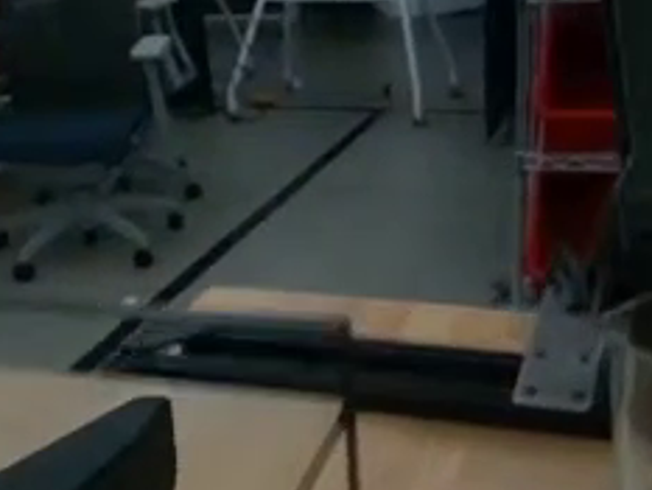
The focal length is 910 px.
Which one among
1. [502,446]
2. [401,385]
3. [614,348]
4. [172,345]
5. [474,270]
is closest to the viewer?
[614,348]

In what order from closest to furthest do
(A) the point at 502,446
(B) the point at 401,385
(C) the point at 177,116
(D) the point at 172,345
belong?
(A) the point at 502,446, (B) the point at 401,385, (D) the point at 172,345, (C) the point at 177,116

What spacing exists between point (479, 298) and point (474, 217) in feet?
2.421

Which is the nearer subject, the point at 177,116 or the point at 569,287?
the point at 569,287

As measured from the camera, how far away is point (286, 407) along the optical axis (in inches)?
13.65

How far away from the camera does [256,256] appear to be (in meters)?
3.135

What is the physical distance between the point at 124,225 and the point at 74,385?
9.569 ft

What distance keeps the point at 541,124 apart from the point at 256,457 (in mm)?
1626

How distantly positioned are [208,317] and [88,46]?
9.036ft

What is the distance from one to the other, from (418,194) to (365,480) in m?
3.144

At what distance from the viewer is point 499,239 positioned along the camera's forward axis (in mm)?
3150

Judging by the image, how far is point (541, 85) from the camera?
6.079 ft

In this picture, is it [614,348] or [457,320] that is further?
[457,320]

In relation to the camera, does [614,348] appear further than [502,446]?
No

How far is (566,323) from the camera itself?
26.22 inches

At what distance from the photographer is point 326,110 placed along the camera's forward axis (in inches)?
202.25

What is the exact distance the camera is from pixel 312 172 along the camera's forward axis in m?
4.035

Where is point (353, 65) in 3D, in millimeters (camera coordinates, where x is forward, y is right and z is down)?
(5303, 171, -1033)

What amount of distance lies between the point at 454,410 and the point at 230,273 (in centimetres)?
242.3

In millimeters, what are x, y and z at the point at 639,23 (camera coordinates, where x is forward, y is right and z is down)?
(553, 194, -136)

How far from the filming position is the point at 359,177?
12.939ft

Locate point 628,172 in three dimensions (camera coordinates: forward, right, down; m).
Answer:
(0.518, 0.175, -0.042)

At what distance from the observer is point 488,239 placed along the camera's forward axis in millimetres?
3157
